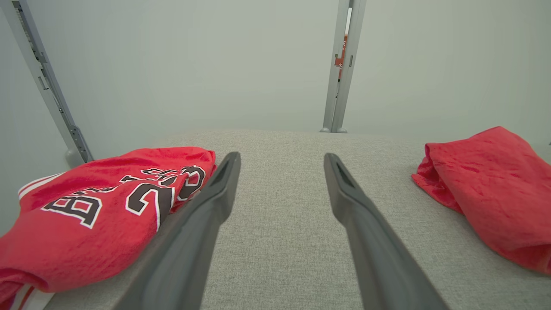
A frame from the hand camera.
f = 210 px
Is it the point at (x=320, y=227) or the point at (x=115, y=221) that's closer to the camera? Answer in JSON.
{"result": "point at (x=115, y=221)"}

Tell me the distance from the viewpoint to the jersey at (x=94, y=206). [cm] Answer in JSON.
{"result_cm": 18.4}

The garment at (x=486, y=189) closer than the point at (x=432, y=146)? Answer in JSON.
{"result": true}

How far is the point at (x=357, y=107) from where the picture was taken? [cm] Answer in JSON.
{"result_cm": 75.5}

Depth estimate for the point at (x=373, y=87), please. [cm] Answer in JSON.
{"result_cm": 71.7}

Distance of the point at (x=259, y=153) from the lens? [cm] Answer in JSON.
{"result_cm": 37.2}

